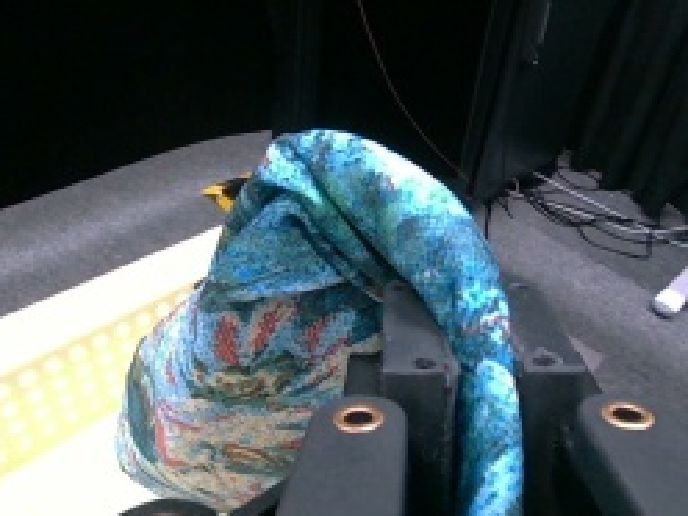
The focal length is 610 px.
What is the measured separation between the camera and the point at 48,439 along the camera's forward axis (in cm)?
39.9

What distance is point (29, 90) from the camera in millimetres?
1442

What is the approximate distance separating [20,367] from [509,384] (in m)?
0.355

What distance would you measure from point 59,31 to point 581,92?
154.9 cm

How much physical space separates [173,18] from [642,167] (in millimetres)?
1559

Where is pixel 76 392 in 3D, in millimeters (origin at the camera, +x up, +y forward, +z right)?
(-86, 399, -170)

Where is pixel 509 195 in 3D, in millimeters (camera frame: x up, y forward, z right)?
(212, 2012, 564)

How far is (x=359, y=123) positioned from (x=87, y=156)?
29.11 inches

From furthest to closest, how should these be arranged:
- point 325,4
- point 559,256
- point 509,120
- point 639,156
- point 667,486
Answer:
point 639,156
point 559,256
point 509,120
point 325,4
point 667,486

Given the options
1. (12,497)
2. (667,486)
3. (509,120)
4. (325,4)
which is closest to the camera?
(667,486)

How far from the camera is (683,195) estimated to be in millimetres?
1965

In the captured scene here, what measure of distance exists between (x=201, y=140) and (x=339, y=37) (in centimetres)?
53.5

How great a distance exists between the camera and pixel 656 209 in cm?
198.9

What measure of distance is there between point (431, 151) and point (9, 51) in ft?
3.350

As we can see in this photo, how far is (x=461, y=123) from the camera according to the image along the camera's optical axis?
1.579m

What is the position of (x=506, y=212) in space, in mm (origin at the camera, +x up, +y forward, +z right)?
(149, 1939, 534)

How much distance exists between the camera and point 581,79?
6.290 ft

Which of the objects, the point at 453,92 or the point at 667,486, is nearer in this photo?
the point at 667,486

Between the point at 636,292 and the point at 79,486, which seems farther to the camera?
the point at 636,292

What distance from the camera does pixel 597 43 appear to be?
186.7 cm

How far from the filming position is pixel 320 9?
1.499m

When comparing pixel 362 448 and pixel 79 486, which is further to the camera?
pixel 79 486

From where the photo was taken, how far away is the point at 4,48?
1.357 meters
